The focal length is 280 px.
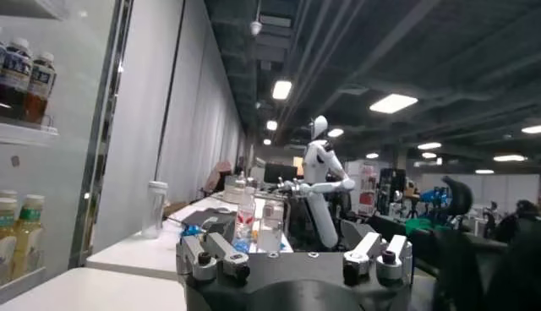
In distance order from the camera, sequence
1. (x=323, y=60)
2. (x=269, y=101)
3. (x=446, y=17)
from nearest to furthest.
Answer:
(x=446, y=17), (x=323, y=60), (x=269, y=101)

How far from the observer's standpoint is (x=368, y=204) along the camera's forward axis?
526.4cm

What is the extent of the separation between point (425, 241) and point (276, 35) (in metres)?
4.25

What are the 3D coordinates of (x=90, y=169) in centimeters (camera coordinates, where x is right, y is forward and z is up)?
(-55.4, 85.1, -2.9)

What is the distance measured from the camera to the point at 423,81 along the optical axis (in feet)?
20.02

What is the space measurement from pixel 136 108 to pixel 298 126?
6375 mm

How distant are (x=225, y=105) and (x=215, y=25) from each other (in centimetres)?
251.9

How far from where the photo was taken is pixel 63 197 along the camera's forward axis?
31.47 inches

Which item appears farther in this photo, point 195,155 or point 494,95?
point 494,95

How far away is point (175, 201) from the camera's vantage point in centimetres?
398.0

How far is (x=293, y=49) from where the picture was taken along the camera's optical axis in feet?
17.87

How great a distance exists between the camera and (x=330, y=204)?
391.3 cm

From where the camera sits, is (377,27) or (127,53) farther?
(377,27)

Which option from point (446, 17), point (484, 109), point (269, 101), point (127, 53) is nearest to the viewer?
point (127, 53)

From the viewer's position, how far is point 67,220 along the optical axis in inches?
32.09

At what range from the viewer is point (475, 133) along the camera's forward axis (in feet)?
24.25

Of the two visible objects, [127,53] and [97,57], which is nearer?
[97,57]

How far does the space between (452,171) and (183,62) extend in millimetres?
7270

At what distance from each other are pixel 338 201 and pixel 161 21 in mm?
3079

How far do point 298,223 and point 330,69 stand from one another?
4380 millimetres

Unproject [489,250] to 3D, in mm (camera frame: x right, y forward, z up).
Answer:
(1710, 2156, -707)

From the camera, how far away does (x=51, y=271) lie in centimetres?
75.8

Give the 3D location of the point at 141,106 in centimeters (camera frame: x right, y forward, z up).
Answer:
(-117.5, 252.2, 48.1)
